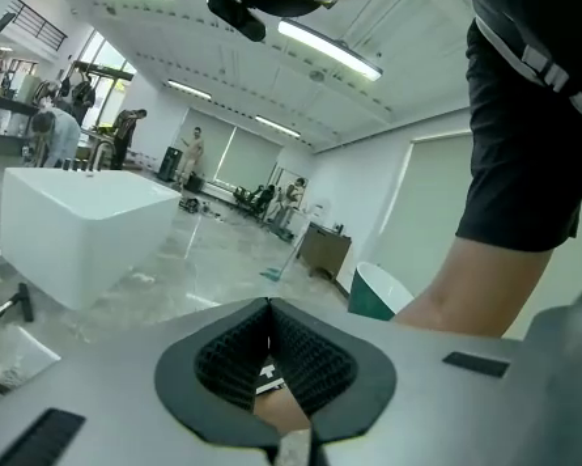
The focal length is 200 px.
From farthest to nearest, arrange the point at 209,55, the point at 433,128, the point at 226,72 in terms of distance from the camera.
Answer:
the point at 226,72, the point at 209,55, the point at 433,128

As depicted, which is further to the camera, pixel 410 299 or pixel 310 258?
pixel 310 258

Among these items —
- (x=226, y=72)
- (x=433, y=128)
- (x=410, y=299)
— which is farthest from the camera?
(x=226, y=72)

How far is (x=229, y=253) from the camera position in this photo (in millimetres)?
2675

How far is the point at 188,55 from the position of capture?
2.694 m

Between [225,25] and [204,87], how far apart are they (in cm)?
238.2

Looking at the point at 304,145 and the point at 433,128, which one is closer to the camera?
the point at 433,128

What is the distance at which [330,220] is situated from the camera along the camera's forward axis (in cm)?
417.4

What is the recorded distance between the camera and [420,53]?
139.8 cm

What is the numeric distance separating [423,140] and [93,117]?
883.6 cm

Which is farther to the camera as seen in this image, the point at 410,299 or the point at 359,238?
the point at 359,238

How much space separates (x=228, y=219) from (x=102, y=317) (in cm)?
378.4

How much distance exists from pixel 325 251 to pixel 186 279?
2.186m

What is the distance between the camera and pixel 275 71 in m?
2.713

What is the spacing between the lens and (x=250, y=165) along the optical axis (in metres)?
5.236

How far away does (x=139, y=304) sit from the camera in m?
1.080

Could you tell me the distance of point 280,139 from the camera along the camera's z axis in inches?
203.48

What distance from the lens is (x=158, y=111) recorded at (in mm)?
4282

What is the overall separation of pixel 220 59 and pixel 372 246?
4232 millimetres

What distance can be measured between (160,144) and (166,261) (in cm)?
477.8

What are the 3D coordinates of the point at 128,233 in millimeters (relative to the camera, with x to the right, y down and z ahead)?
(-1057, 34, 1062)

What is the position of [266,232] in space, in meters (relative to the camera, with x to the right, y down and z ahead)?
(-0.624, -0.010, 4.988)

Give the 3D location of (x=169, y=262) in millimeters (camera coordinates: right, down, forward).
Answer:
(-1165, 314, 1720)
